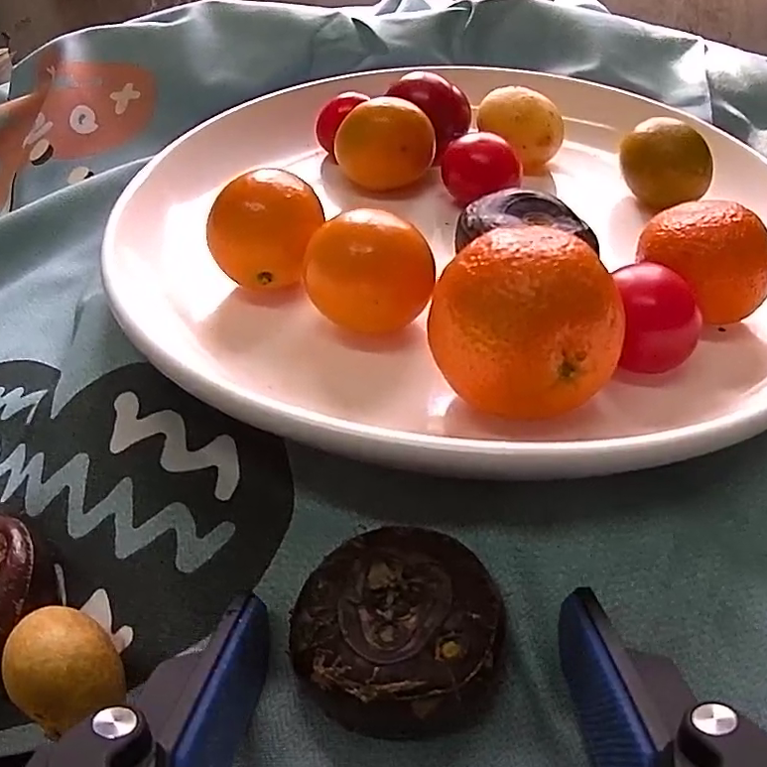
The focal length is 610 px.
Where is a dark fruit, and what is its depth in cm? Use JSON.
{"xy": [395, 630], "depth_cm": 10.6}
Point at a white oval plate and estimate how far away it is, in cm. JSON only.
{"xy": [268, 361], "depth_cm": 16.5}
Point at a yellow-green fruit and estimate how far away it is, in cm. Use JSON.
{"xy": [665, 160], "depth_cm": 20.4}
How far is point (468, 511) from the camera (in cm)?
13.6
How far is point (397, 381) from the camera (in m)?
0.159
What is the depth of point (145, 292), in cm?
15.6
